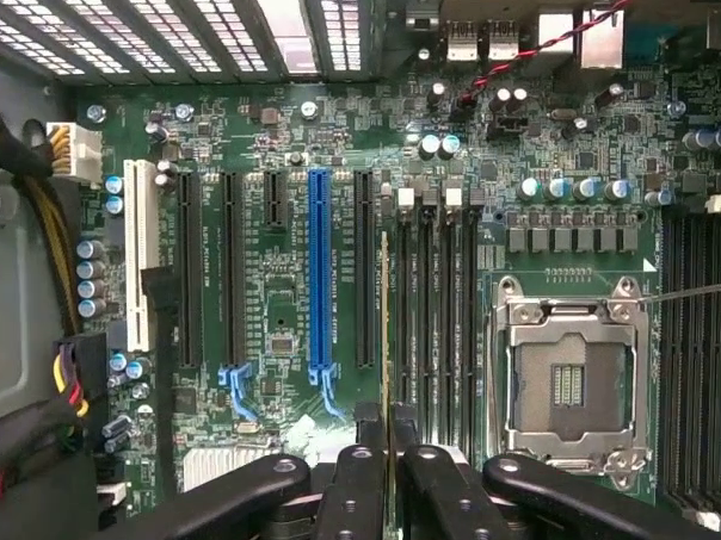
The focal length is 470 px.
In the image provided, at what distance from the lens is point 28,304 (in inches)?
7.93

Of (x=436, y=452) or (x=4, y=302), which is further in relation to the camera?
(x=4, y=302)

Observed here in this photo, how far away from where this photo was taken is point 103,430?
0.215m

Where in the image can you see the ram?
[386,324]

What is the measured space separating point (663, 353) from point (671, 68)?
5.30 inches

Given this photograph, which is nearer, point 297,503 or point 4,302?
point 297,503

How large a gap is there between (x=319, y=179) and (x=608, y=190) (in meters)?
0.134

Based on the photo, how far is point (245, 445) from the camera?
223 millimetres

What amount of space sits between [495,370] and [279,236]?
120 mm

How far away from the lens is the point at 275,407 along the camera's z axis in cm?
22.5

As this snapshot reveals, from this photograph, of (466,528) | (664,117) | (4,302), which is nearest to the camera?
(466,528)

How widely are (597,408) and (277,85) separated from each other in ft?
0.705

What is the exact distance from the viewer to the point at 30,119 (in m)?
0.203

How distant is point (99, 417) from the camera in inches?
8.60

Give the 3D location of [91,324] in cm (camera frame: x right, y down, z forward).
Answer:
(-12.9, 2.6, 22.5)

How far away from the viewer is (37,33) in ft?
0.561

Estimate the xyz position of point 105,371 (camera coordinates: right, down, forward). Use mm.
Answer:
(-120, 48, 221)

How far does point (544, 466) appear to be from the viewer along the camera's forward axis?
100 millimetres
